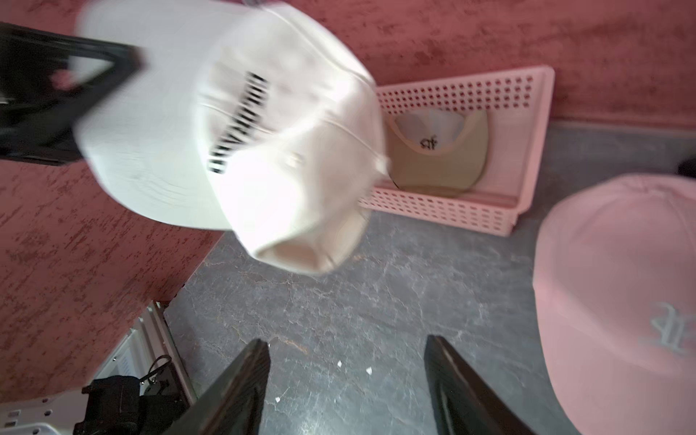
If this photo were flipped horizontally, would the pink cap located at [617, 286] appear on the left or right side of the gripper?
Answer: Left
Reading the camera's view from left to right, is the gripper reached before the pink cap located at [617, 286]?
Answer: Yes
